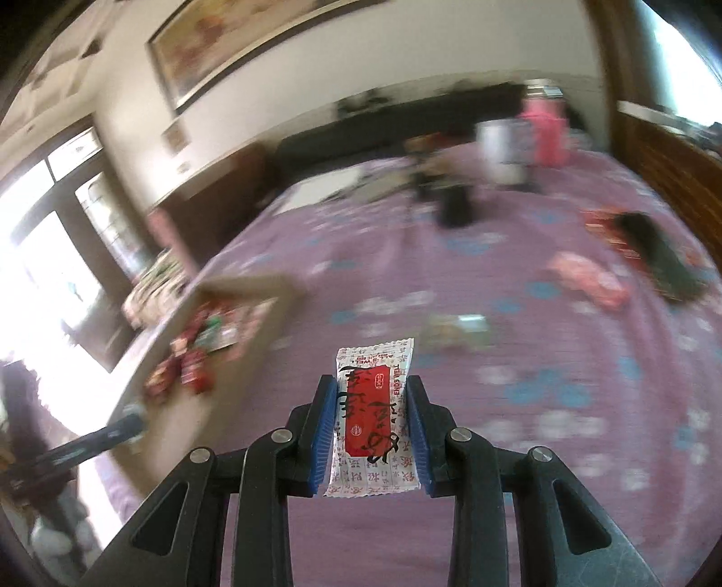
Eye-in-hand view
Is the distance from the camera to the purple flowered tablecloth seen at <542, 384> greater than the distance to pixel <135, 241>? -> No
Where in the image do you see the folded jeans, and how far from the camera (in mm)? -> I can't tell, because I don't see any folded jeans.
